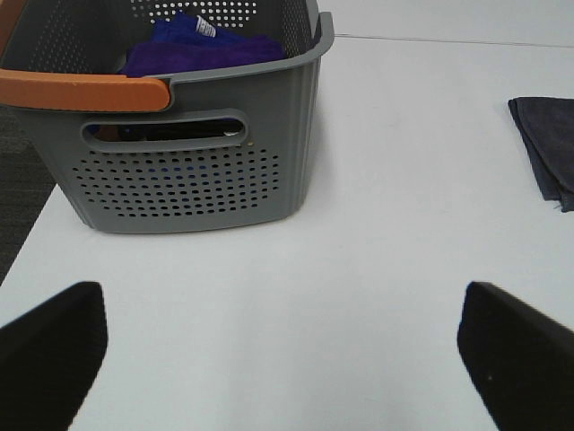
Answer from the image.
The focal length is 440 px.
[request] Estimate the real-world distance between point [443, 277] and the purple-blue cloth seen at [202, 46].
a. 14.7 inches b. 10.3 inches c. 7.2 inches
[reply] a
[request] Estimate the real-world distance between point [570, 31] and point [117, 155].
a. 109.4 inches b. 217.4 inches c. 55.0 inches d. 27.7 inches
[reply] d
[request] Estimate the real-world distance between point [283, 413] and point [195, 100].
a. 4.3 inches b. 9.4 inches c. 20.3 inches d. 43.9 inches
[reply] b
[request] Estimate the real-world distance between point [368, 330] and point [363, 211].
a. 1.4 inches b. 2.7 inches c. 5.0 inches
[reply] c
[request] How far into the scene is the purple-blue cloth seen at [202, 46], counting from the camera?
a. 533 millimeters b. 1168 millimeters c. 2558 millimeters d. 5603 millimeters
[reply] a
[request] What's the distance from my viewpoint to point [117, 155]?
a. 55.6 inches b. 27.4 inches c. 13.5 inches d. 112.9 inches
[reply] c
